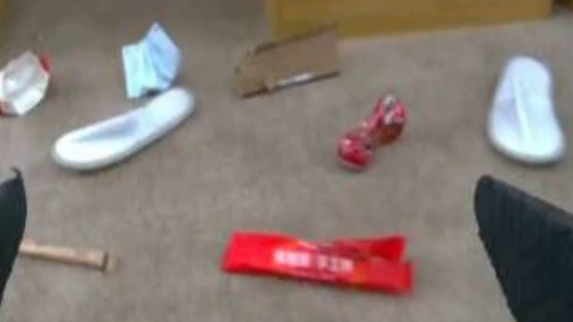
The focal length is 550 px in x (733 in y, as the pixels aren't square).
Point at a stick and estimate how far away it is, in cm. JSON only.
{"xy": [90, 258], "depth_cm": 74.7}
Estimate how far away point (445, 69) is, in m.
1.03
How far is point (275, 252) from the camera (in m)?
0.70
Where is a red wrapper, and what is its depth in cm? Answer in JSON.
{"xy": [361, 264], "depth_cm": 67.6}
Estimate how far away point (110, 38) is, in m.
1.24
